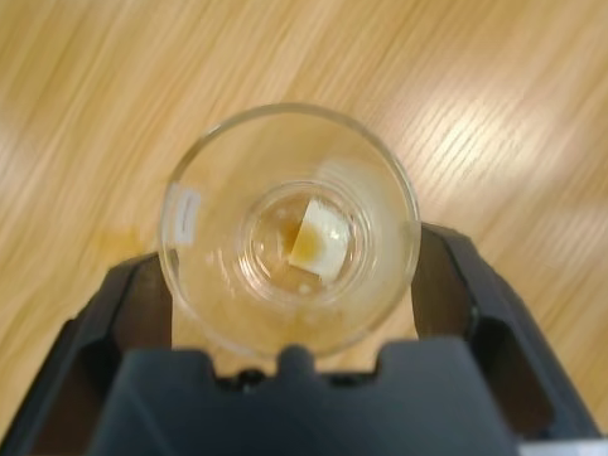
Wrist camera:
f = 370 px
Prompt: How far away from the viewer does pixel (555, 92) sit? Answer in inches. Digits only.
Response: 7

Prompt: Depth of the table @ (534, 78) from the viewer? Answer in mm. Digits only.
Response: 185

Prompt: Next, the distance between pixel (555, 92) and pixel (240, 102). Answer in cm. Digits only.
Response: 15

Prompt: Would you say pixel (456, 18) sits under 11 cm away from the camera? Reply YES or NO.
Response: NO.

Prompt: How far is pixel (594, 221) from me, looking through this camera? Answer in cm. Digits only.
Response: 18

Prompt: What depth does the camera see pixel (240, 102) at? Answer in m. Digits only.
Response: 0.19

